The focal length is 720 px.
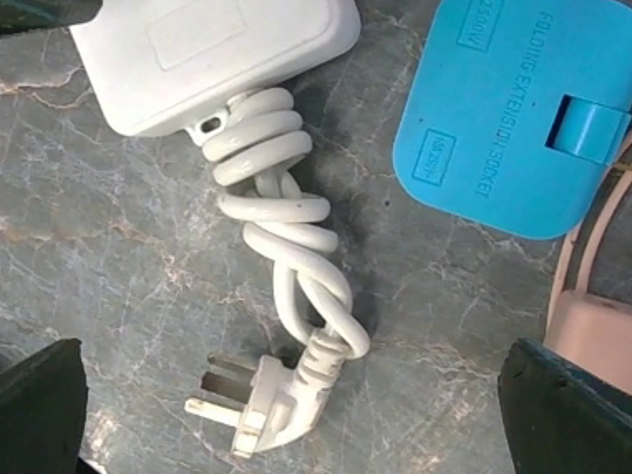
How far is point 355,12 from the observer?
0.670 feet

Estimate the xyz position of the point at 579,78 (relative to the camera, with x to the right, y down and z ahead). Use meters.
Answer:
(0.068, -0.041, 0.190)

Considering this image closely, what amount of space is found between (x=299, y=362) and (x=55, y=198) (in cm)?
11.0

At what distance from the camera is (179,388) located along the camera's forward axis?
0.843 feet

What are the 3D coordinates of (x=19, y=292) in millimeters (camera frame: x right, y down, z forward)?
(-114, 21, 270)

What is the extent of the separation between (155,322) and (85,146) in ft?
0.219

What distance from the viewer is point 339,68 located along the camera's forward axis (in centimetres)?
22.3

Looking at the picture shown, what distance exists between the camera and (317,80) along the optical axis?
0.739 ft

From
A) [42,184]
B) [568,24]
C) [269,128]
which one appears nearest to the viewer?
[568,24]

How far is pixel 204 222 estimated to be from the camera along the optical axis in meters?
0.244

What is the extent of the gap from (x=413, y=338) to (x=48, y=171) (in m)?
0.143

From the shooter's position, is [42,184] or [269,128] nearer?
[269,128]

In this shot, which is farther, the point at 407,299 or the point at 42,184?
the point at 42,184

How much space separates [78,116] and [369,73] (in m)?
0.104

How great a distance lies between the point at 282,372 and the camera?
227 millimetres

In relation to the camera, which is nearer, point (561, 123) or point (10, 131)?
point (561, 123)

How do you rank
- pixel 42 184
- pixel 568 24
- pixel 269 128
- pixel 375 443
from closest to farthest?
1. pixel 568 24
2. pixel 269 128
3. pixel 375 443
4. pixel 42 184

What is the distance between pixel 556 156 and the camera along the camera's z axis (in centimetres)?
19.4

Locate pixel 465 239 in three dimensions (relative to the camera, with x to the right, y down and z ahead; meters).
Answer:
(0.045, 0.001, 0.220)

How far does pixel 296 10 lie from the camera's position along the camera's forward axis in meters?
0.194

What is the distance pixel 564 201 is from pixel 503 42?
1.79 inches

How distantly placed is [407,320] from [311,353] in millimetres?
33

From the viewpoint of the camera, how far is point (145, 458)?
10.49 inches
